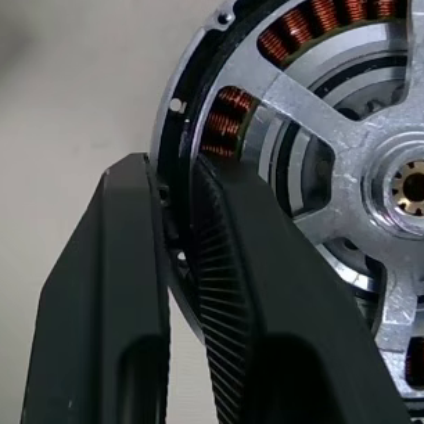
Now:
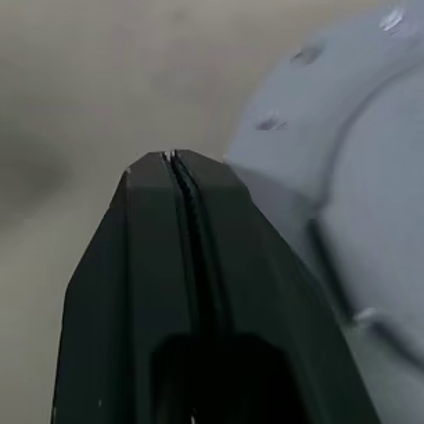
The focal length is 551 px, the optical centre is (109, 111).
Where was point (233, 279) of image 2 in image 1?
on the gripper
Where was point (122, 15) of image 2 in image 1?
out of view
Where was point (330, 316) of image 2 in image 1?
on the gripper
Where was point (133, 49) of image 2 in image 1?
out of view
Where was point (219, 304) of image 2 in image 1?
on the gripper
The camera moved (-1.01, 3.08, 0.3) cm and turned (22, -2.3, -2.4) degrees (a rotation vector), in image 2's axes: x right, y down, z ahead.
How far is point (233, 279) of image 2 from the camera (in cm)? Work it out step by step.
Same point in image 1: it moves with the camera, so can't triangulate
Estimated depth ≈ 6.3 cm
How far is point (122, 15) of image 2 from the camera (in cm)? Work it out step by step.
Same point in image 1: out of view, so can't triangulate
Estimated depth ≈ 17.4 cm
